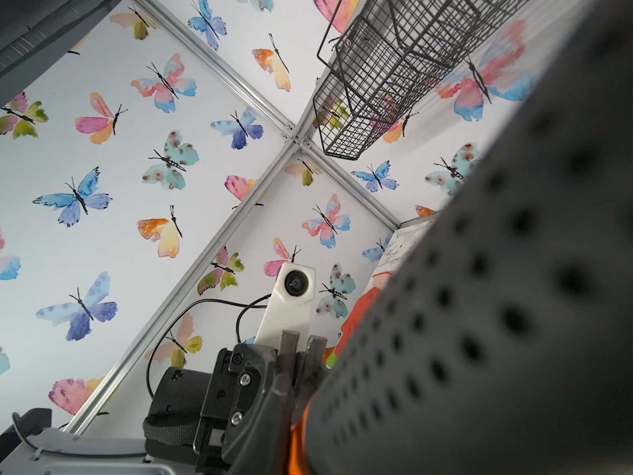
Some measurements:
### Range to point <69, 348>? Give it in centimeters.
55.4 centimeters

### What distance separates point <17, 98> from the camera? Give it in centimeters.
56.9 centimeters

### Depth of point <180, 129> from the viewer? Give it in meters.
0.677 meters

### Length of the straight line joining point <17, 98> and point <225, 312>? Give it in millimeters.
636 millimeters

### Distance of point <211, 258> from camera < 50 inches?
Yep

